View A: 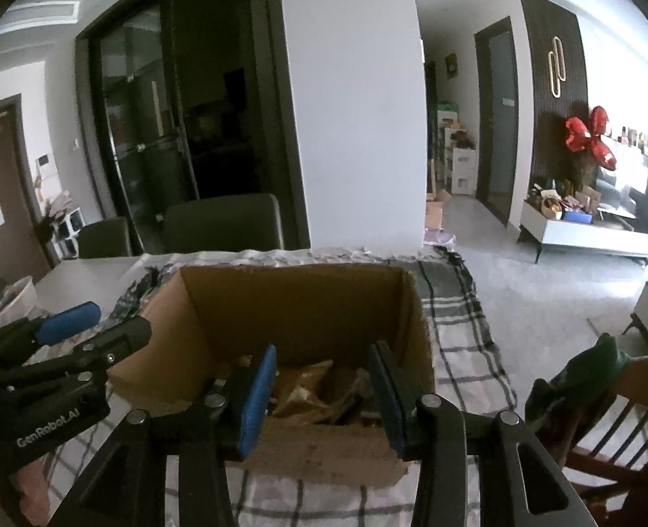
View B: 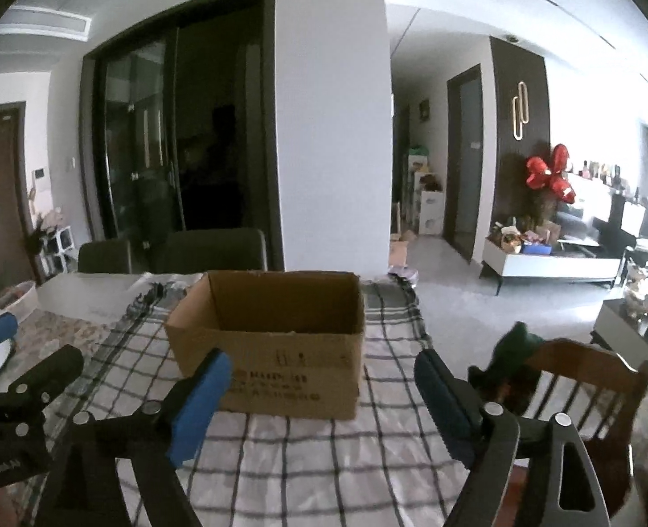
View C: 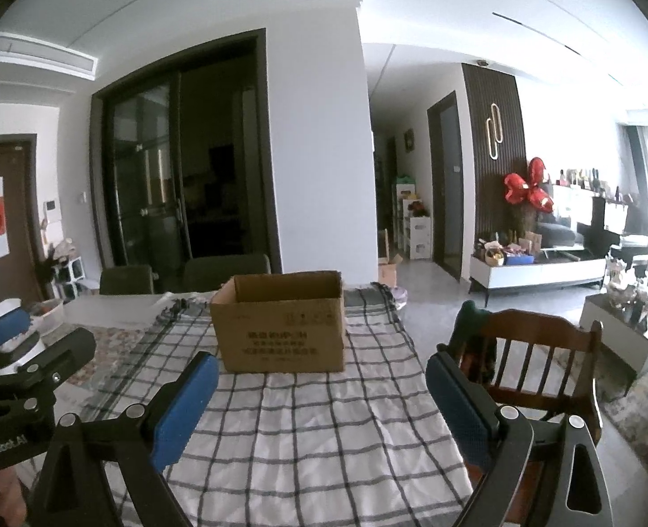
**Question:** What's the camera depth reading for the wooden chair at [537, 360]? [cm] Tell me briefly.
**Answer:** 135 cm or so.

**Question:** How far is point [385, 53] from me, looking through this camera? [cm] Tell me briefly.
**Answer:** The depth is 196 cm.

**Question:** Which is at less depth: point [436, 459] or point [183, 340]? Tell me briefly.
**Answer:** Point [436, 459] is the nearer one.

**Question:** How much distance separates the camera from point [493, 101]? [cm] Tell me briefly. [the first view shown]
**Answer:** 223 cm from the camera.

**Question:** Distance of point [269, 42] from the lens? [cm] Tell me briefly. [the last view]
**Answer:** It's 131 cm away.

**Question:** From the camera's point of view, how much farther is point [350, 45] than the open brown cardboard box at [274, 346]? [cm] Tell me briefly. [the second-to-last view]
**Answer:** Point [350, 45] sits 83 cm further back.

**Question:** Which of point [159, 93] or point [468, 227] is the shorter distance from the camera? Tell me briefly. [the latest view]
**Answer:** Point [159, 93] is closest.

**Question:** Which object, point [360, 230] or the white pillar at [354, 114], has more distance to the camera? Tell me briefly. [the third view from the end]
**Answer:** That would be point [360, 230].

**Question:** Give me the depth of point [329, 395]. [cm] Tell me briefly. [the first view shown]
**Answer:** 28 cm or so.

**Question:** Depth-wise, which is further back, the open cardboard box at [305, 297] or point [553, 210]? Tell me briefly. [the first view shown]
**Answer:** The more distant is point [553, 210].

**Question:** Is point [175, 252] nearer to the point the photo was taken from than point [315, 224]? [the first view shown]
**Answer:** yes

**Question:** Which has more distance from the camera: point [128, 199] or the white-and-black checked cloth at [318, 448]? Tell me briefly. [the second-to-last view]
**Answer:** Point [128, 199] is the more distant one.

